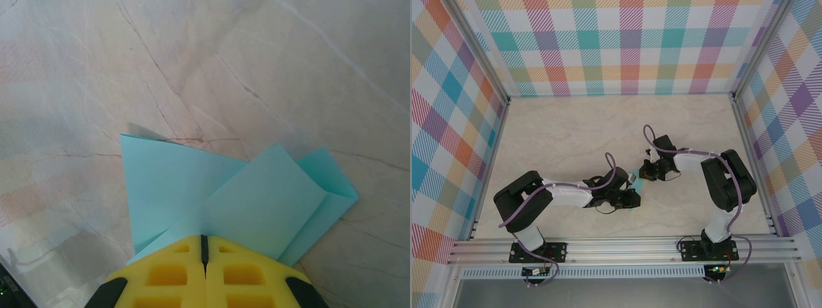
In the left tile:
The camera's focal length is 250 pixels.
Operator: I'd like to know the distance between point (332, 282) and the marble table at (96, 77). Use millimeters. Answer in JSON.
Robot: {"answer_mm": 109}
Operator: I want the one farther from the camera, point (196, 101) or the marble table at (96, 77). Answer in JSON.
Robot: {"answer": "marble table at (96, 77)"}
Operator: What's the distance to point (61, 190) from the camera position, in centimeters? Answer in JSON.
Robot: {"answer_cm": 16.4}
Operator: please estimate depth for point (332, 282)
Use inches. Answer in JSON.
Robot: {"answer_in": 2.7}
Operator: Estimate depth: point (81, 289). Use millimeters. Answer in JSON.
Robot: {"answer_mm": 204}
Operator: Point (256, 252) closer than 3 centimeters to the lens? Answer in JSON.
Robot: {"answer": false}
